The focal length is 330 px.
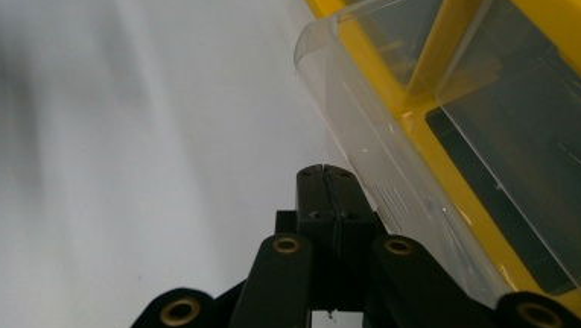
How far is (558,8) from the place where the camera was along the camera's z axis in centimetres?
8.2

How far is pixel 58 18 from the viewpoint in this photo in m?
0.258

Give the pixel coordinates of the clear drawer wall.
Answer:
(364, 114)

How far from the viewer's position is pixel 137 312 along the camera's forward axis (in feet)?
0.547

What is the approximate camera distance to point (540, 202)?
0.539 feet

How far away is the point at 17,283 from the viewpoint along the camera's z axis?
176 millimetres

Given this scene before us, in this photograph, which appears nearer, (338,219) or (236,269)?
(338,219)

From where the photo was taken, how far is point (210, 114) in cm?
21.5

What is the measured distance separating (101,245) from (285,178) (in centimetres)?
10.9

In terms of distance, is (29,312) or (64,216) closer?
(29,312)

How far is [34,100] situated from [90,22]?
0.249ft

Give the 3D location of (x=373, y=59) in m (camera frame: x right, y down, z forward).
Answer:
(0.048, -0.061, 0.193)

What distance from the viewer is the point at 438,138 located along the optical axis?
175 millimetres

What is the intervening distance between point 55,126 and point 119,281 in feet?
0.383

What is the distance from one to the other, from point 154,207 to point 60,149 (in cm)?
7.9

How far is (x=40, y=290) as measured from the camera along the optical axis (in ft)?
0.569

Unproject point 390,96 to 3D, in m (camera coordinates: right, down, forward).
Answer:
(0.056, -0.038, 0.186)

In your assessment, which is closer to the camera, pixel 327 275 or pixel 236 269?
pixel 327 275
